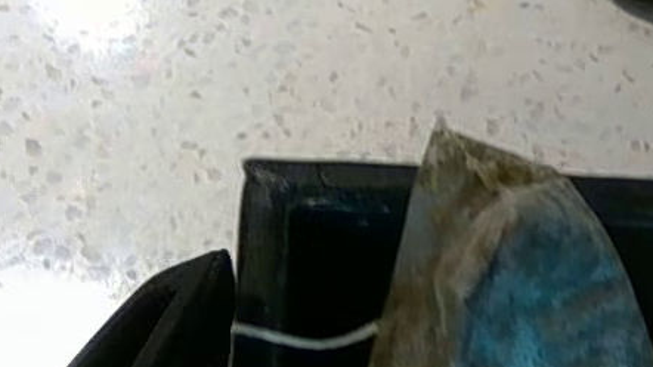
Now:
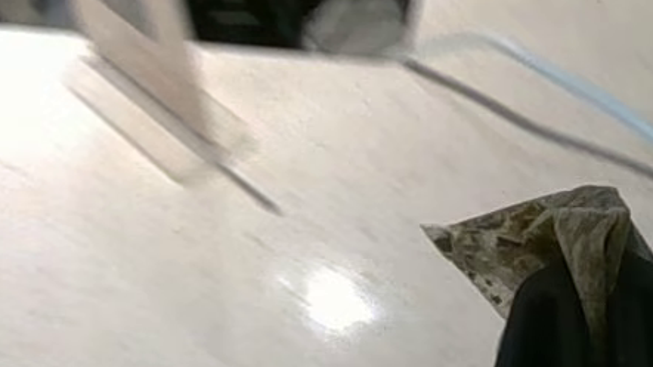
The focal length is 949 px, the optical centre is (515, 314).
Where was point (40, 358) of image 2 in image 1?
out of view
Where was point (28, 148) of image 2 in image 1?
out of view
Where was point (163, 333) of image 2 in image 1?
out of view
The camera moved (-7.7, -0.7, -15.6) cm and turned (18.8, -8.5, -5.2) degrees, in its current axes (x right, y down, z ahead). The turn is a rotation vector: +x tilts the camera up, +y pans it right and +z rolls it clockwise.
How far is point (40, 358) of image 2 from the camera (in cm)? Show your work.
In image 1: out of view, so can't triangulate
Estimated depth ≈ 38.5 cm
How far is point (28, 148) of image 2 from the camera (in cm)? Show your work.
In image 1: out of view, so can't triangulate
Estimated depth ≈ 44.9 cm
